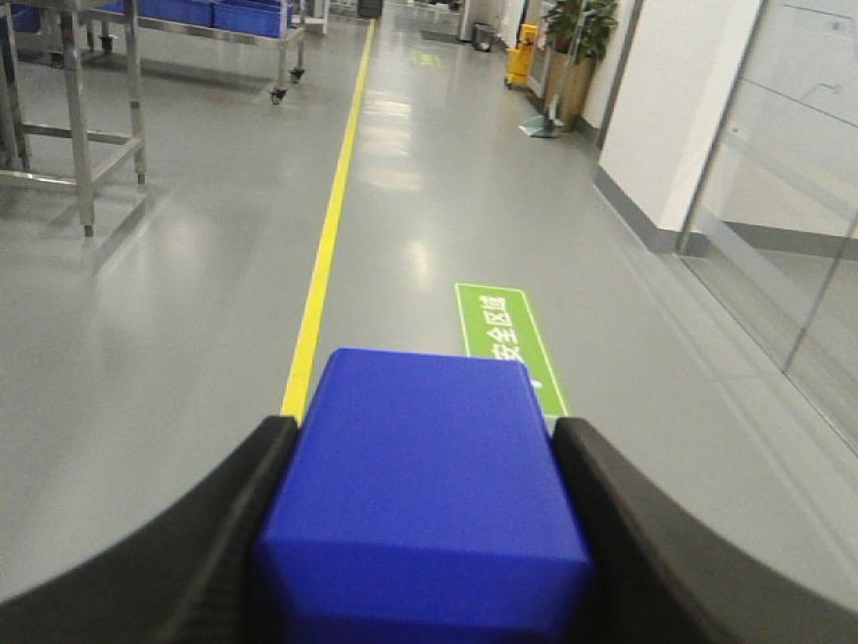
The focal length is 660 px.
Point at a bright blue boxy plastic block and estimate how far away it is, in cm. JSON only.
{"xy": [421, 526], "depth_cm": 10.1}
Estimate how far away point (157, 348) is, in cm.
181.5
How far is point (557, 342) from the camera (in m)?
2.188
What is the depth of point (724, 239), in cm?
267.9
